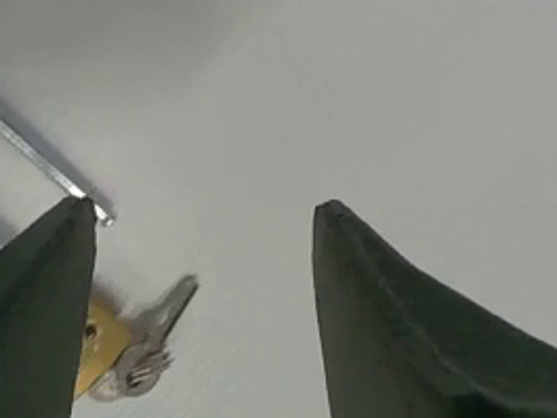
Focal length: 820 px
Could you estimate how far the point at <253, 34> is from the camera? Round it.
19 centimetres.
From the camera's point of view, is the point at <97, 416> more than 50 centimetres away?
No.
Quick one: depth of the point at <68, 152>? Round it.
18 centimetres.
